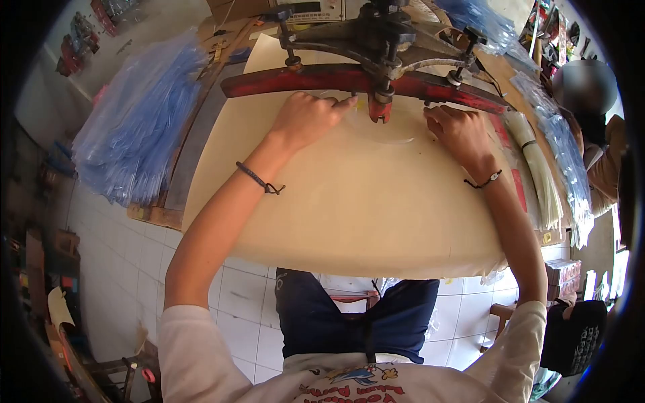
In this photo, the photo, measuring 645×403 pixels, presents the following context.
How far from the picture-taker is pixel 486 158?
0.748 ft

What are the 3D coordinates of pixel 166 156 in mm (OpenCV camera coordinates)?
(-291, -81, 313)

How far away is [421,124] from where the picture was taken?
1.010 ft

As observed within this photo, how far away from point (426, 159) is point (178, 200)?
0.42 m

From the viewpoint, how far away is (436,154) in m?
0.29

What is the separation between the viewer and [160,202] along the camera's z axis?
12.19 inches

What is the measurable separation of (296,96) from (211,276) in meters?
0.27

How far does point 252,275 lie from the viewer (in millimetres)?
1073

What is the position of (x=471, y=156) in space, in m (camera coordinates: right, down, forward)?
(0.224, -0.060, 0.235)

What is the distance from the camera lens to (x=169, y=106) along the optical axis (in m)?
0.30

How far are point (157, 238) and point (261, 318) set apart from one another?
704 mm

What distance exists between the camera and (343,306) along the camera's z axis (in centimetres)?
100.9

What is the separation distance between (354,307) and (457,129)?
108.0 centimetres

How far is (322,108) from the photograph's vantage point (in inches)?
9.85

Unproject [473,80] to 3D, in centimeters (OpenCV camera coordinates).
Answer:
(39.6, -30.1, 35.1)

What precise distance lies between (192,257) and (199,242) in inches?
0.84

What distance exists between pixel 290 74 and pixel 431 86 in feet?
0.68

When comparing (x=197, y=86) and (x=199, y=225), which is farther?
(x=197, y=86)

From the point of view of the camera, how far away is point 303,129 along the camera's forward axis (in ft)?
0.88
